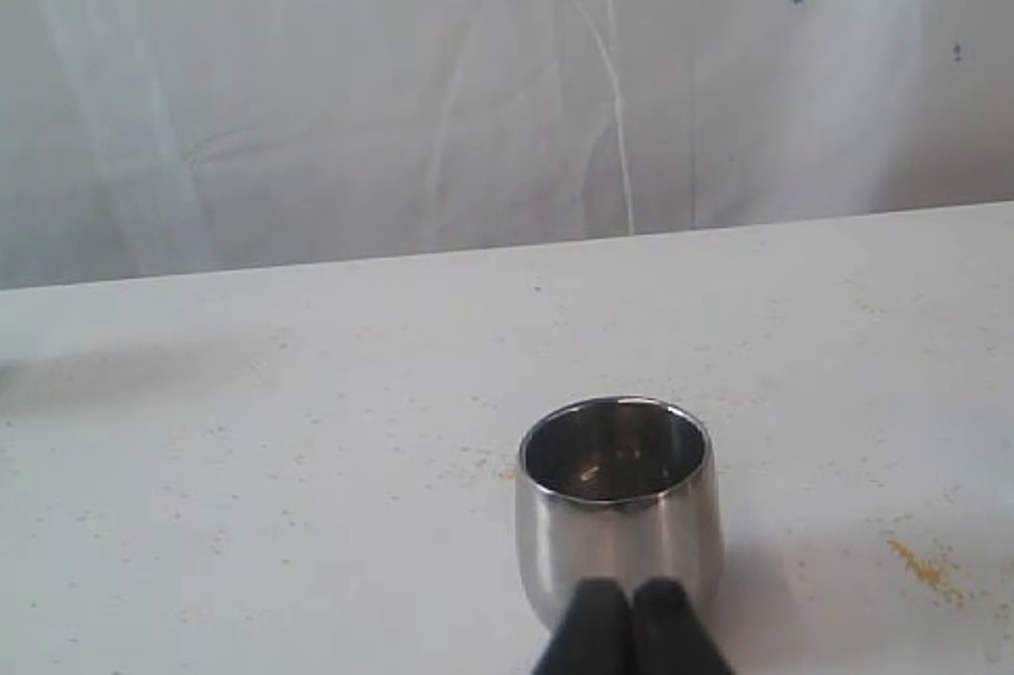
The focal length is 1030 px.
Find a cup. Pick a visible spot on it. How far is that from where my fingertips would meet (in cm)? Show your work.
Where the fingertips would meet: pixel (629, 654), depth: about 12.0 cm
Cup: pixel (614, 472), depth: about 38.7 cm
Forward = object depth - fingertip depth = 38.7 - 12.0 = 26.7 cm
Right of the fingertips: about -0.2 cm
Down from the fingertips: about 0.3 cm
Total distance = sqrt(forward^2 + right^2 + down^2) = sqrt(26.7^2 + (-0.2)^2 + 0.3^2) = 26.7 cm
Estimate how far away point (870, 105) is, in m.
0.75
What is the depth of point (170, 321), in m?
0.67
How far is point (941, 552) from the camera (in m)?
0.41
